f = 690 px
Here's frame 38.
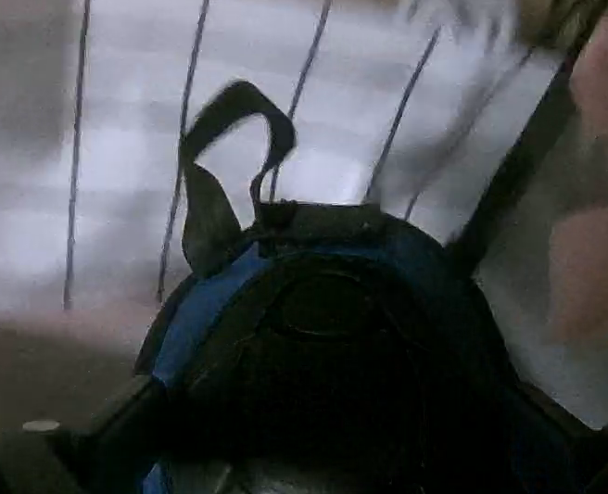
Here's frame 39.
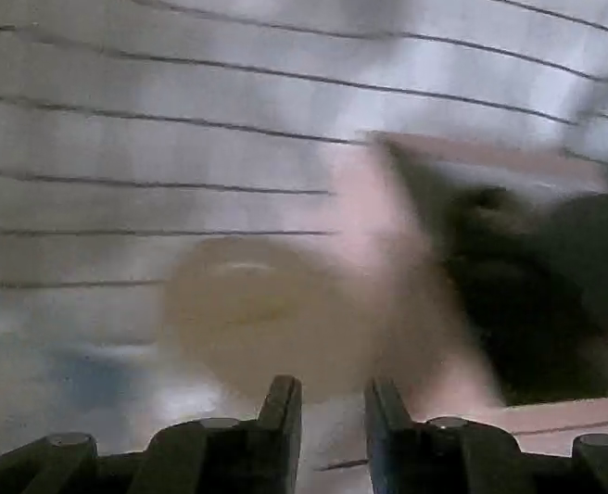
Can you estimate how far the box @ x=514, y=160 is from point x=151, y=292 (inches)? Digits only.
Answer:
9.4
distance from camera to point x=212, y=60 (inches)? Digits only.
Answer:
15.9
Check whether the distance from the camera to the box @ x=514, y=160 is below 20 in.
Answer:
Yes
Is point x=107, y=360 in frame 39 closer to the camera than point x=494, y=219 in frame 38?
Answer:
Yes
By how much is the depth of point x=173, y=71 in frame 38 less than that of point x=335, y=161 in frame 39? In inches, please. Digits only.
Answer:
7.0
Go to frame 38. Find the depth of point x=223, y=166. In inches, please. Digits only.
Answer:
12.3
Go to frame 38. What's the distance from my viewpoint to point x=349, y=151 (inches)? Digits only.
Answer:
12.7
